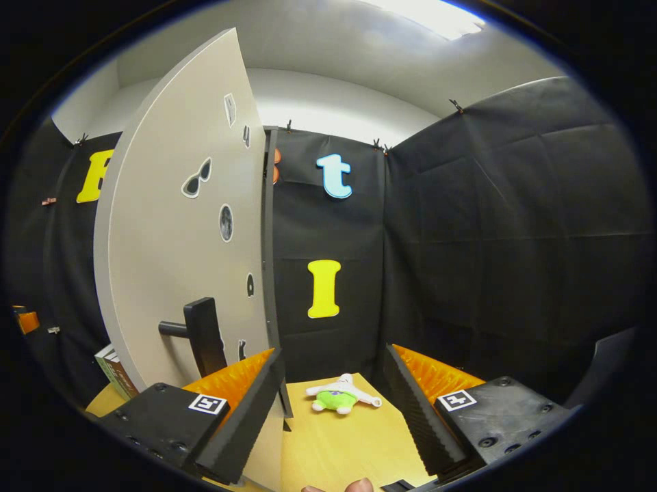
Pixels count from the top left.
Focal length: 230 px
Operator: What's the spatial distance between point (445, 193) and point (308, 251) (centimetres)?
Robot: About 69.1 cm apart.
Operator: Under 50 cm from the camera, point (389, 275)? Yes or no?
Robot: No.
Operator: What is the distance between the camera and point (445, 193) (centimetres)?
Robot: Its depth is about 82.9 cm.
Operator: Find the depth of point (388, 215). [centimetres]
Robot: About 118.6 cm.
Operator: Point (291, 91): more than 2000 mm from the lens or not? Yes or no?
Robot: No.
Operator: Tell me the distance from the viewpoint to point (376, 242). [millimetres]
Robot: Its depth is about 1179 mm.
